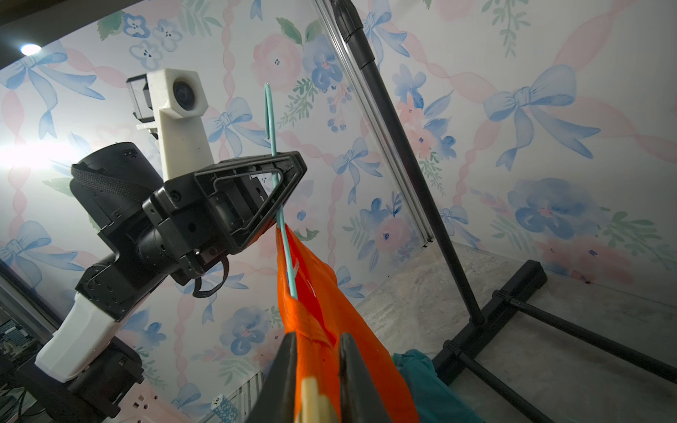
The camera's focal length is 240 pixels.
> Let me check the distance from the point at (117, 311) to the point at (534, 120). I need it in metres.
~0.675 meters
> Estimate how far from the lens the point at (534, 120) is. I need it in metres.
~0.454 meters
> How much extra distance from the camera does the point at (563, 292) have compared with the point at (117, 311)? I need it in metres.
~0.274 meters
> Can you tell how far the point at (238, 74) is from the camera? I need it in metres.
~0.621 meters
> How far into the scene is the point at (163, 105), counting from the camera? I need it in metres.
~0.166 meters
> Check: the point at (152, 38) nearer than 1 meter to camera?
yes
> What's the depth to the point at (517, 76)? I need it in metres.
~0.437 meters
